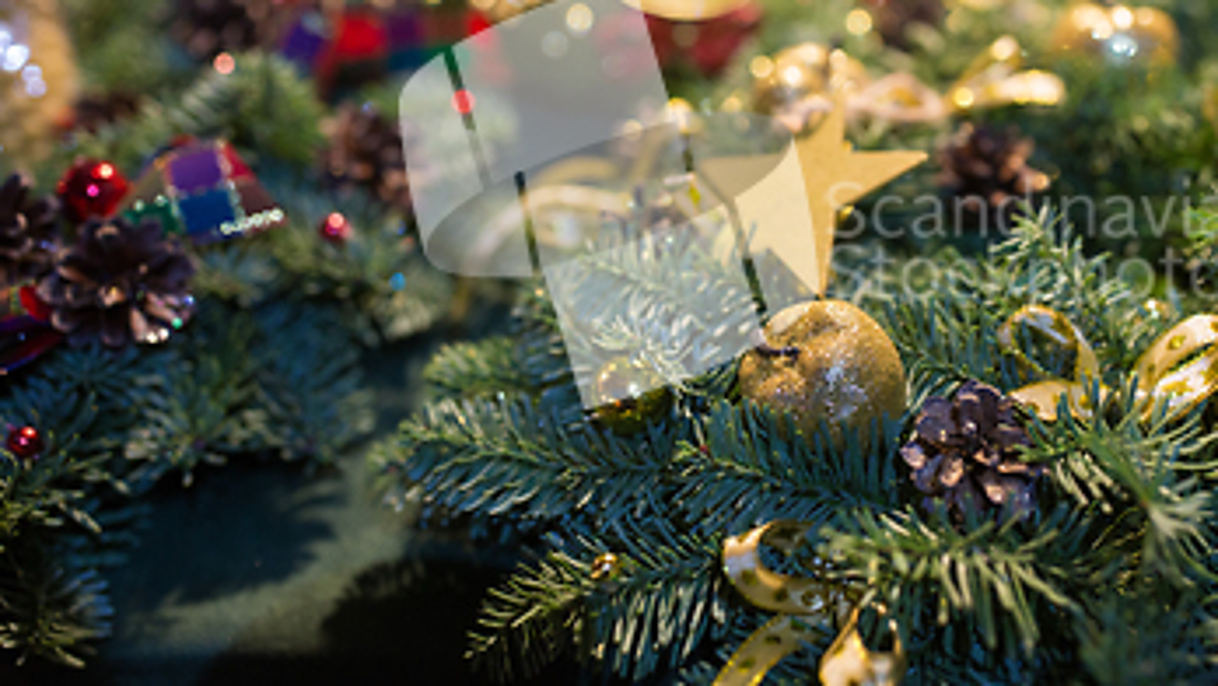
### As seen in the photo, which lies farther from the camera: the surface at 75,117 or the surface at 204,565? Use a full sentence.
Of the surface at 75,117 and the surface at 204,565, the one with the larger depth is the surface at 75,117.

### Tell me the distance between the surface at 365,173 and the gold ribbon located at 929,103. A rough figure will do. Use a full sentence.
The surface at 365,173 and the gold ribbon located at 929,103 sit about 9 inches from each other.

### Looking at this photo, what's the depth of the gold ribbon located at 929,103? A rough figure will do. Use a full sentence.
The gold ribbon located at 929,103 appears at a camera distance of 20 inches.

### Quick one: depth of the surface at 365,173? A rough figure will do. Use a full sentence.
The surface at 365,173 sits 22 inches from the camera.

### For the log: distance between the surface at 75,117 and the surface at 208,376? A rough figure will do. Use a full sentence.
The straight-line distance between the surface at 75,117 and the surface at 208,376 is 6 inches.

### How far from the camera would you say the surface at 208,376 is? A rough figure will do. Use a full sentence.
The picture puts the surface at 208,376 at a depth of 19 inches.

